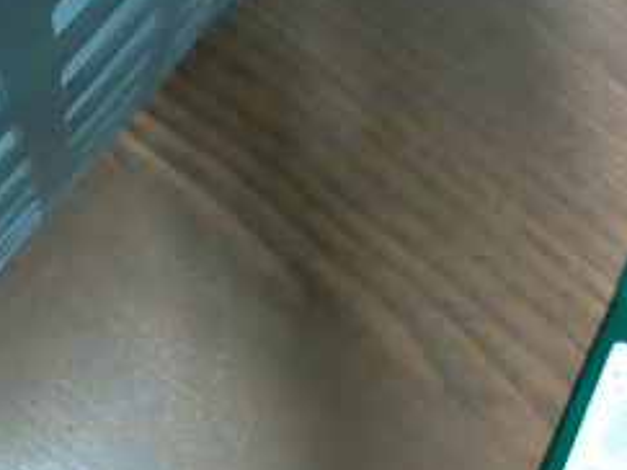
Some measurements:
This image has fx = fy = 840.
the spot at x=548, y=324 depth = 0.309 m
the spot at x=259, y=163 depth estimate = 0.297 m
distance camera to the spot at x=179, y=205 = 0.289 m
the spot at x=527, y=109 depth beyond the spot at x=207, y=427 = 0.044 m
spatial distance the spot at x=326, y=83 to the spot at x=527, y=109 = 0.079 m
